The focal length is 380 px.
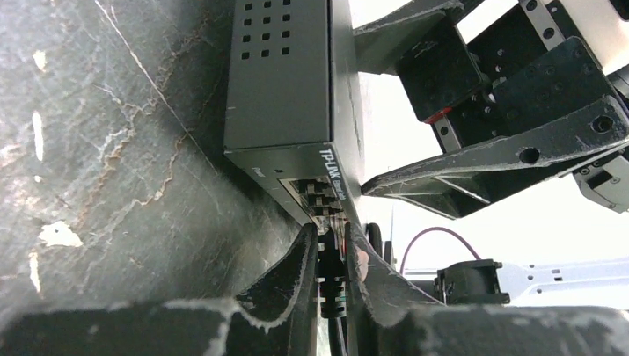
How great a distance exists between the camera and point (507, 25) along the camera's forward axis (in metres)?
0.22

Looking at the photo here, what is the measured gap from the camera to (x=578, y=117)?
16.5 centimetres

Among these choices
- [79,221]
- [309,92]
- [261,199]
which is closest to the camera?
[79,221]

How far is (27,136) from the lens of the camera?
6.4cm

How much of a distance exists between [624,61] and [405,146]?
0.53 meters

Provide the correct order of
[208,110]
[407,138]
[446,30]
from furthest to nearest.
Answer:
[407,138]
[446,30]
[208,110]

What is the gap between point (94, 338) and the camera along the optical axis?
0.108ft

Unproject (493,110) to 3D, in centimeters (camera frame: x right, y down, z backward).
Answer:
(10.8, -4.1, -22.4)

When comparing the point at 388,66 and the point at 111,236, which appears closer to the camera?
the point at 111,236

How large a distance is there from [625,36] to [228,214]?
0.21 metres

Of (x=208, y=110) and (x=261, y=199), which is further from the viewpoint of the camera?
(x=261, y=199)

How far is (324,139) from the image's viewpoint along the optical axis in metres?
0.09

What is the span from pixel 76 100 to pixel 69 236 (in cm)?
2.5

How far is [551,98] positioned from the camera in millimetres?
189

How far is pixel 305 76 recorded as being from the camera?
0.10 meters

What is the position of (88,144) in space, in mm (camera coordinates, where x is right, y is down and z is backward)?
(-44, -6, -76)

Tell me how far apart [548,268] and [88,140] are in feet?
1.67

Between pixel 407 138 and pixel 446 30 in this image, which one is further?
pixel 407 138

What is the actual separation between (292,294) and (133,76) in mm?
60

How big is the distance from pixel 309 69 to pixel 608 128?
0.478ft

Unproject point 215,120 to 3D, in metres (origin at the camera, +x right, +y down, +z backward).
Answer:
(-0.031, -0.018, -0.123)

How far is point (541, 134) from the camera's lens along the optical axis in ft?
0.56

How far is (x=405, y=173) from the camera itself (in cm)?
18.0
